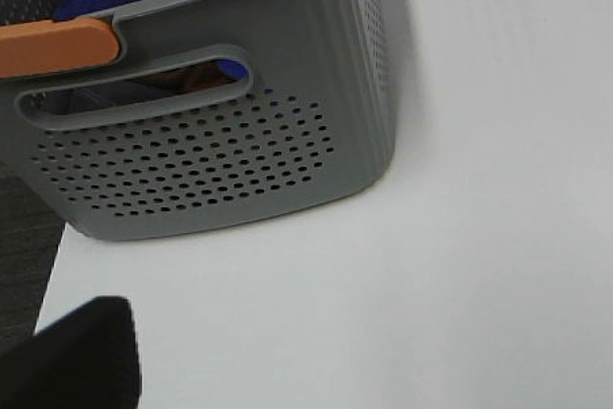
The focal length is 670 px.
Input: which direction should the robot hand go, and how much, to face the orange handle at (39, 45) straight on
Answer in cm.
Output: 16.2 centimeters left and 1.4 centimeters up to line up with the orange handle at (39, 45).
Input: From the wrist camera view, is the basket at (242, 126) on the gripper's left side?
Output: yes
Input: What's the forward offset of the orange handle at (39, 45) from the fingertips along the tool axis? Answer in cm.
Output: About 20.8 centimeters, forward only.
